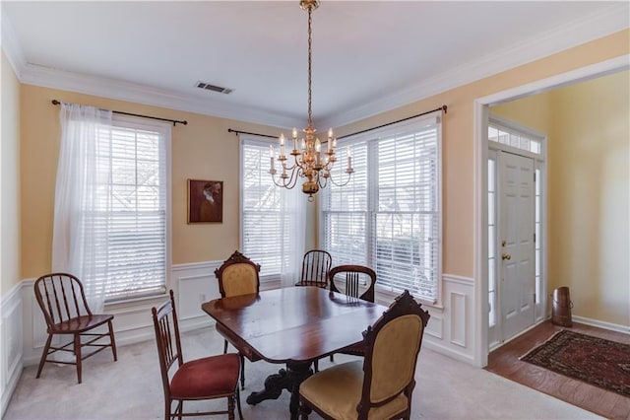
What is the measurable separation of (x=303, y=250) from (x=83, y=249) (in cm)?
273

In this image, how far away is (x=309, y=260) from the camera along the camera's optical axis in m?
4.86

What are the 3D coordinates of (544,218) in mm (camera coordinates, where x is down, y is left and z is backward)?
(115, -3151, -4281)

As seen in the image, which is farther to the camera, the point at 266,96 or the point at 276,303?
the point at 266,96

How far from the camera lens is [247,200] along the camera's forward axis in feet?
14.5

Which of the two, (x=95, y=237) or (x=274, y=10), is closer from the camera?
(x=274, y=10)

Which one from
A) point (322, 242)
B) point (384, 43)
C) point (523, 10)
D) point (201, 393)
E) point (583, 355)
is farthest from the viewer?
point (322, 242)

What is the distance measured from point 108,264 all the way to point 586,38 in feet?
15.9

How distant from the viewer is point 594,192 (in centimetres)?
412

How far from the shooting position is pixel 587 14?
89.1 inches

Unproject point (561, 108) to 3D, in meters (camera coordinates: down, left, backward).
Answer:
(-1.42, -3.47, -4.39)

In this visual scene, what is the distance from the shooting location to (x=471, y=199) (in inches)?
121

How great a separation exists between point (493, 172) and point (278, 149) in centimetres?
280

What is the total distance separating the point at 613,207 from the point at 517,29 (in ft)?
9.84

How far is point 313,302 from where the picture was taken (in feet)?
8.84

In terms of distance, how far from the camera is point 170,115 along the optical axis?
3854 mm

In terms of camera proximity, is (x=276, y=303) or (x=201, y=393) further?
(x=276, y=303)

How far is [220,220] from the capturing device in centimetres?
421

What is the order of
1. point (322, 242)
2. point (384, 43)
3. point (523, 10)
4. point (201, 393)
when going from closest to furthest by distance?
point (201, 393) < point (523, 10) < point (384, 43) < point (322, 242)

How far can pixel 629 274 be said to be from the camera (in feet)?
12.6

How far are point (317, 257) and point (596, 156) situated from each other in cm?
399

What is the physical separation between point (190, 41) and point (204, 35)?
170 millimetres

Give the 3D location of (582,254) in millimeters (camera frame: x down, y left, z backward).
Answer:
(604, -3604, -4211)
